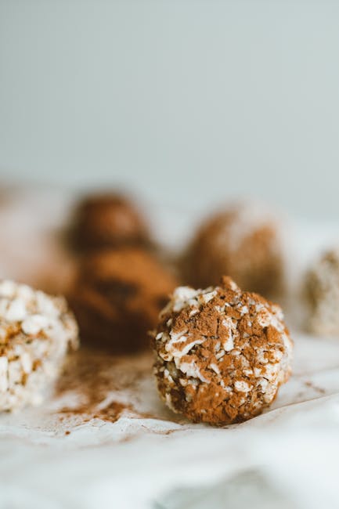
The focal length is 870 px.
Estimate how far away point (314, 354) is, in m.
0.227
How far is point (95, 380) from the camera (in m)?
0.221
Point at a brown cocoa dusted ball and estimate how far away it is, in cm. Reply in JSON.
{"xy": [220, 354], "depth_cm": 19.1}
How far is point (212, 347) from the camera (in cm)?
19.1
